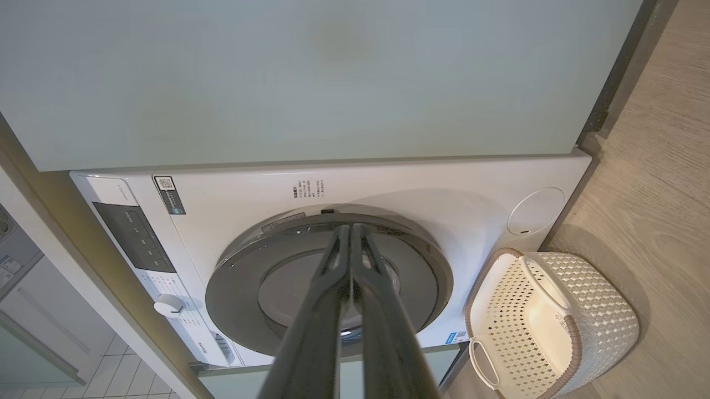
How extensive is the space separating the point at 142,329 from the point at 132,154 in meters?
0.409

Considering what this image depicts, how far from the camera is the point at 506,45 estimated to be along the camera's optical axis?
31.2 centimetres

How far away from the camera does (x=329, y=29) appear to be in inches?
11.05

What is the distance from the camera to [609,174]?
433 mm

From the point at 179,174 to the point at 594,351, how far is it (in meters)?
0.602

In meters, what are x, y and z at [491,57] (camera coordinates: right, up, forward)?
(0.167, 0.171, 0.319)

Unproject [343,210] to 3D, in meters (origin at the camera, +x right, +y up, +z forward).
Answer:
(-0.016, -0.018, 0.421)

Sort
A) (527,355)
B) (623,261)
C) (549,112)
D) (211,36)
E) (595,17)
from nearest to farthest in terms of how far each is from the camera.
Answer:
(211,36), (595,17), (549,112), (623,261), (527,355)

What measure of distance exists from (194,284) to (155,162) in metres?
0.248

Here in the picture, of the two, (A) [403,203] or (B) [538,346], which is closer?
(A) [403,203]

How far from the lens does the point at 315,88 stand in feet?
1.028

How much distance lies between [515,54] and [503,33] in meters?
0.032

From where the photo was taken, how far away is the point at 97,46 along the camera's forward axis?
0.836 ft

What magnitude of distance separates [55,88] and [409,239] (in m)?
0.474

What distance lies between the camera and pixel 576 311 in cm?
36.3

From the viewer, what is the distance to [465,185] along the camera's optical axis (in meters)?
0.424

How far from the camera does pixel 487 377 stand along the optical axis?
54.7 centimetres

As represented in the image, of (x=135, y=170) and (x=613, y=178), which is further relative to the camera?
(x=613, y=178)

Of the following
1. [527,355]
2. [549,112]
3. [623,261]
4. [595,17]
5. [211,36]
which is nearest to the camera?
[211,36]

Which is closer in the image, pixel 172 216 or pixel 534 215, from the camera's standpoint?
pixel 172 216

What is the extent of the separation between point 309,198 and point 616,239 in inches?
19.75

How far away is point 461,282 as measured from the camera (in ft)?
1.910

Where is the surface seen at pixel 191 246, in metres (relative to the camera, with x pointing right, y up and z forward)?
(-0.256, -0.076, 0.424)
